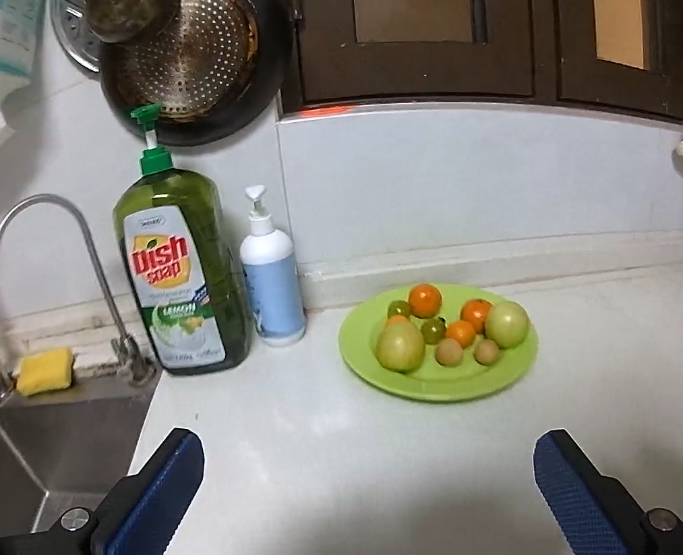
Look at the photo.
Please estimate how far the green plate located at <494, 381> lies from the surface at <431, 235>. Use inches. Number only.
9.3
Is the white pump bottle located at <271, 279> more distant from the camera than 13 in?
yes
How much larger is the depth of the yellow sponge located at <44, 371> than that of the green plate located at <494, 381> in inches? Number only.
3.8
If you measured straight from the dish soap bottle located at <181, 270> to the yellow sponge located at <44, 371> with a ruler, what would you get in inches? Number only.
11.8
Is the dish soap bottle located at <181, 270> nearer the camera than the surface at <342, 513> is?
no
